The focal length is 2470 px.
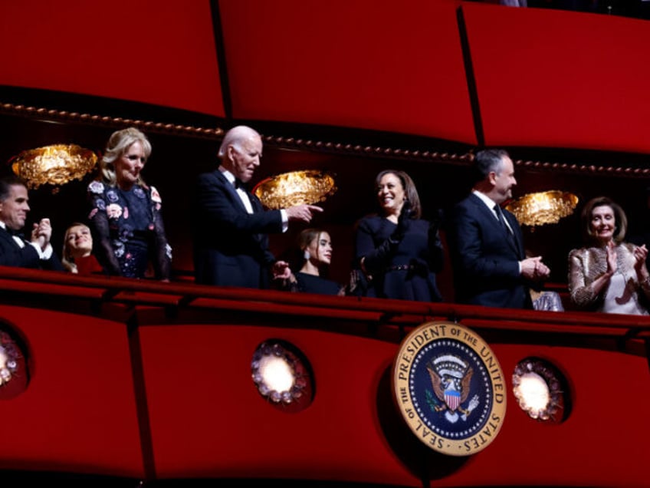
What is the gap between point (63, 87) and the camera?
42.2 ft

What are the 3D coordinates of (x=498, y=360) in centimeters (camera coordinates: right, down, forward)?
(81, 54, 1157)

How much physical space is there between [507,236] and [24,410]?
333 cm

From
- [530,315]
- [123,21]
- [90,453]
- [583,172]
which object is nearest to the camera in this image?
[90,453]

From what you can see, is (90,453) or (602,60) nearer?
(90,453)

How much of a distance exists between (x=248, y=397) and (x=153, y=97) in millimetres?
3449

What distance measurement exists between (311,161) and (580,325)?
359 cm

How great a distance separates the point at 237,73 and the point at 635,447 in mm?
3659

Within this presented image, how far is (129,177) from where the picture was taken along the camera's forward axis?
10.9 meters

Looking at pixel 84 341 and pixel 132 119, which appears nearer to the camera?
pixel 84 341

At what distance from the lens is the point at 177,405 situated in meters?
9.92

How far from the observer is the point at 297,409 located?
1058 centimetres

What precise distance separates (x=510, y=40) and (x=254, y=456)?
611 cm

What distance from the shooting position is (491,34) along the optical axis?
15.6 meters

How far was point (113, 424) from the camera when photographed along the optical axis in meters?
9.72

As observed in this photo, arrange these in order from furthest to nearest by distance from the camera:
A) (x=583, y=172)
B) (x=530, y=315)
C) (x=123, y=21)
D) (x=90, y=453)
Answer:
(x=583, y=172)
(x=123, y=21)
(x=530, y=315)
(x=90, y=453)

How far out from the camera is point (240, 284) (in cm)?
1084

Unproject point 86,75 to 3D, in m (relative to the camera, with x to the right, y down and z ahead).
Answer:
(-1.26, -0.89, 13.05)

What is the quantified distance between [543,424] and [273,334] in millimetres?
1542

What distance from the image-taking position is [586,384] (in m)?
11.8

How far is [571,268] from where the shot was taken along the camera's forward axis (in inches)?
495

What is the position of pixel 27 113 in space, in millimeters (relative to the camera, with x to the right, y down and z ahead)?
(-1566, -687, 12984)
